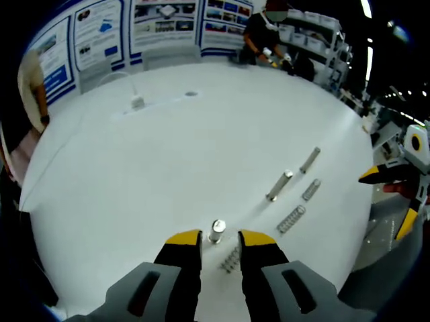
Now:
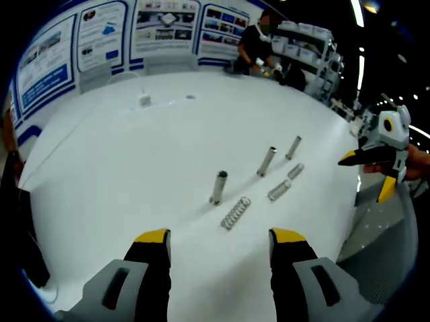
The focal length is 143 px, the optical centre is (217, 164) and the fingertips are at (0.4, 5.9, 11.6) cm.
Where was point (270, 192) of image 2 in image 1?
[280, 223]
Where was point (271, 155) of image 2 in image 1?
[285, 181]
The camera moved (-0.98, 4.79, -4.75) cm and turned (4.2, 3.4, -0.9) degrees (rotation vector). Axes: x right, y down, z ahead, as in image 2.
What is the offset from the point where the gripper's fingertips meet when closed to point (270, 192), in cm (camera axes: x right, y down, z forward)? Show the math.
Match in image 1: (280, 223)
Lens distortion: too large to triangulate
Depth by eye ~ 21.1 cm
Right of the camera ~ 8.4 cm
Down from the camera ~ 4.4 cm
From the fingertips = (right, down, depth) - fingertips = (8.4, 4.4, 21.1) - (0.4, 5.9, 11.6) = (8.0, -1.5, 9.5) cm
If I closed now, would that point be between the fingertips? no
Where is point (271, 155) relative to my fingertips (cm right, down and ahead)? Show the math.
Match in image 1: (285, 181)
Lens distortion: small
Corrected for the turn = (285, 181) rotated by (-4.2, -3.4, 0.9) degrees = (275, 192)
Disparity in y = 192 - 155 = 37 px
Pixels from centre = 192 - 164 = 28 px
Depth = (focal length * move down - pixels from centre * move ahead) / disparity = (143 * 4.79 - 28 * (-4.75)) / 37 = (684.97 - (-133)) / 37 = 817.97 / 37 = 22.1 cm
Right of the camera ~ 8.8 cm
Down from the camera ~ -1.4 cm
From the fingertips = (right, down, depth) - fingertips = (8.8, -1.4, 22.1) - (0.4, 5.9, 11.6) = (8.4, -7.3, 10.5) cm
If I closed now, would that point be between the fingertips? no
